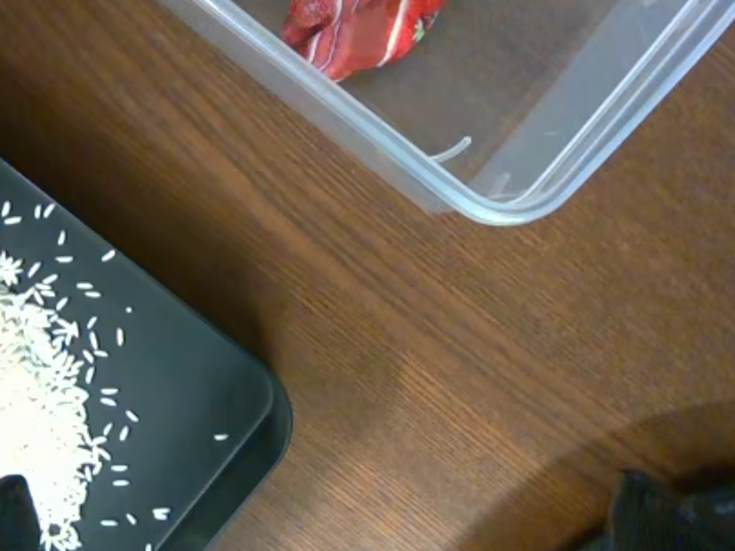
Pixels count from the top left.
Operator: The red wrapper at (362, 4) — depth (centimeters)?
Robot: 21.8
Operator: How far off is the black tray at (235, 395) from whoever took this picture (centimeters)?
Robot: 23.9
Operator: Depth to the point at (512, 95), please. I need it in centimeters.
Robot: 25.3
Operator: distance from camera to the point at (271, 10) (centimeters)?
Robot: 24.6
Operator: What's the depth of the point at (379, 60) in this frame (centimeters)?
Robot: 23.3
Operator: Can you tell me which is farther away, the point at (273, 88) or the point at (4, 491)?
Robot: point at (273, 88)
